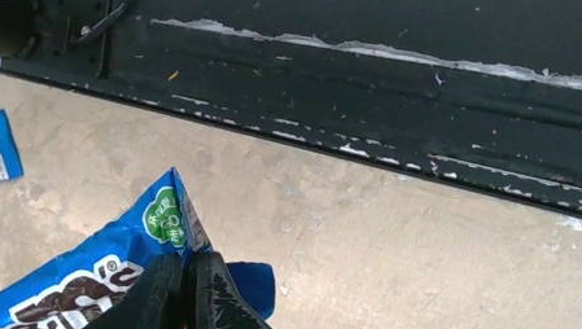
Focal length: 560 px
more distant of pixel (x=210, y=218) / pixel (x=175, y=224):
pixel (x=210, y=218)
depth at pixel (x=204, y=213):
15.8 in
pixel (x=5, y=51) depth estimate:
16.5 in
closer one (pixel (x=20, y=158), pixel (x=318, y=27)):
pixel (x=318, y=27)
